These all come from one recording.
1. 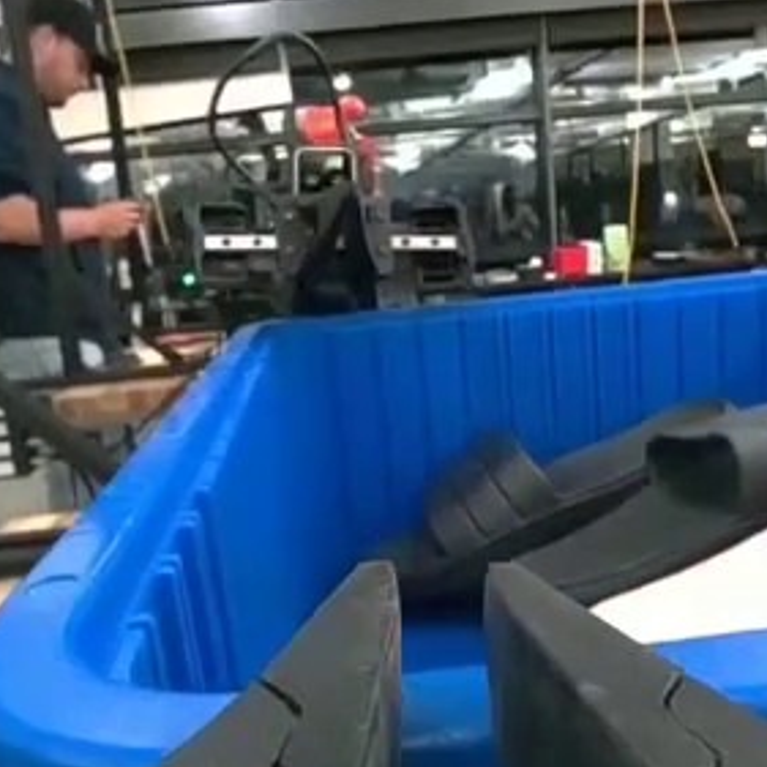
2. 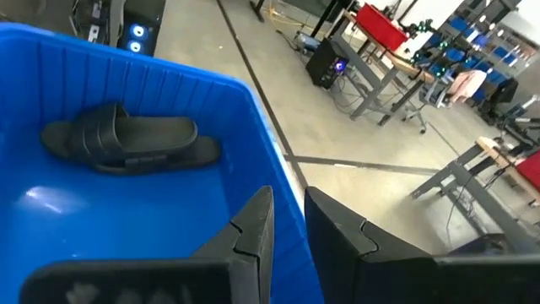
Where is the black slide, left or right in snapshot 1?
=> right
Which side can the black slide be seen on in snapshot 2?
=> left
